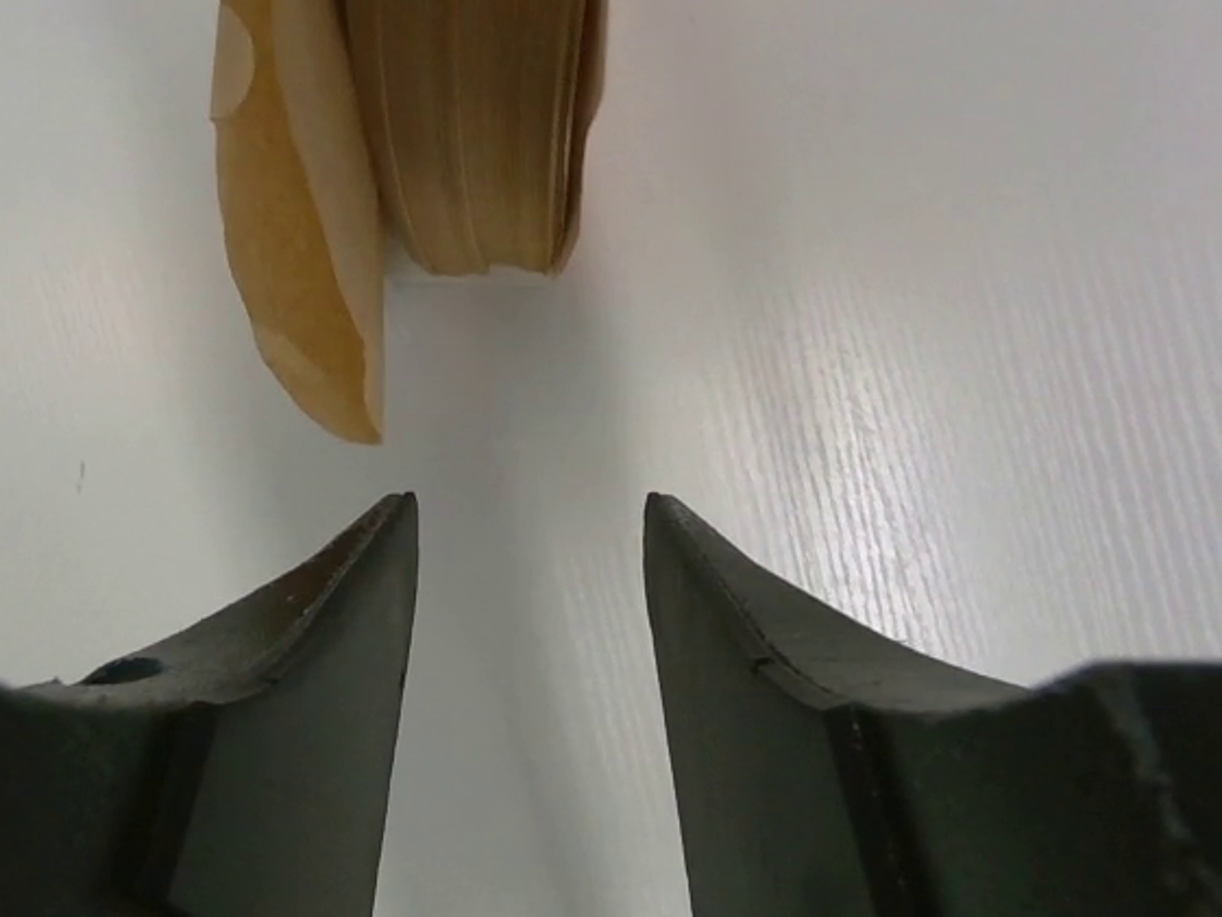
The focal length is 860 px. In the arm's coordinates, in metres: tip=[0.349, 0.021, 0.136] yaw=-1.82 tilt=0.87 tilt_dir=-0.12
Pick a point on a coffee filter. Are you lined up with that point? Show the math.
Coffee filter: pixel (299, 221)
Where the gripper would land if lowered straight down: (593, 462)
Error right in the image ≈ -0.043 m
Error up in the image ≈ 0.054 m
Image right, in the arm's axes = (cos(yaw), sin(yaw)) = (cos(-1.82), sin(-1.82)) = (-0.247, -0.969)
Image up, in the arm's axes = (-sin(yaw), cos(yaw)) = (0.969, -0.247)
Move = error right × image right + error up × image up = -0.043 × (-0.247, -0.969) + 0.054 × (0.969, -0.247) = (0.063, 0.028) m
Goal = tip + move = (0.349, 0.021) + (0.063, 0.028) = (0.412, 0.049) m
Distance to move = √(0.063² + 0.028²) = 0.069 m
Lined up (within 0.02 m)? 0.069 ≥ 0.02, so no
